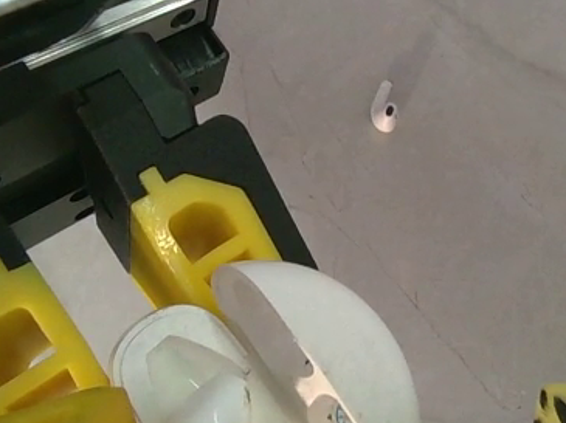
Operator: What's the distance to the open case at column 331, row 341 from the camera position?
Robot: 3.7 inches
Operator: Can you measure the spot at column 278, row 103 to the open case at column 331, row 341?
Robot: 10.0 inches
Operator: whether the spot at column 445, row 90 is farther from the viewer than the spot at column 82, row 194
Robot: Yep
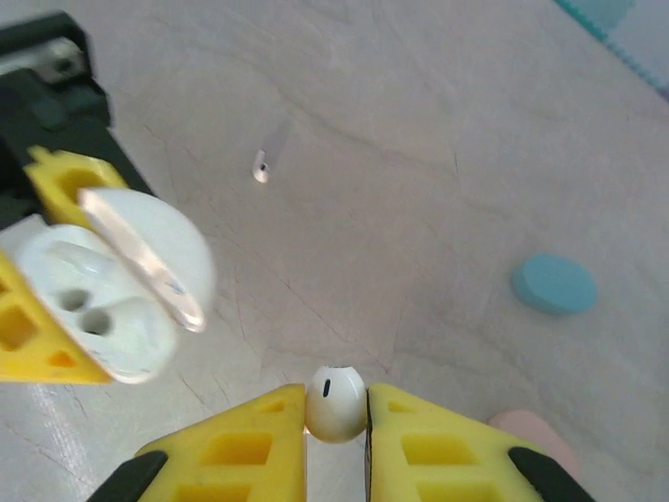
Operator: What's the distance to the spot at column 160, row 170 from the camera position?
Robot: 13.5 inches
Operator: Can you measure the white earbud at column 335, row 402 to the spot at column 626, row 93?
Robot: 20.2 inches
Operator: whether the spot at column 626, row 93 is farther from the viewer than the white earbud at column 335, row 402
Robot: Yep
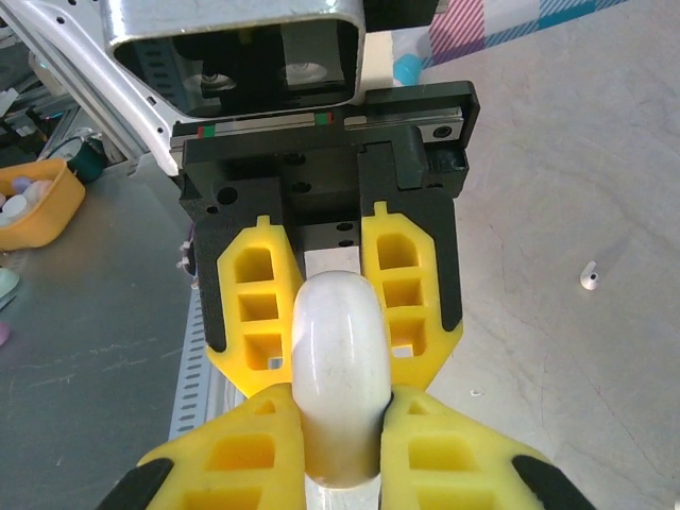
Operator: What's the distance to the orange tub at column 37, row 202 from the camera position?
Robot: 27.3 inches
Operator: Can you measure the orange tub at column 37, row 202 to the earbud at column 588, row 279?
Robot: 31.5 inches
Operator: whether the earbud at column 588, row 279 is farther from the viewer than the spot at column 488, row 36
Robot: Nope
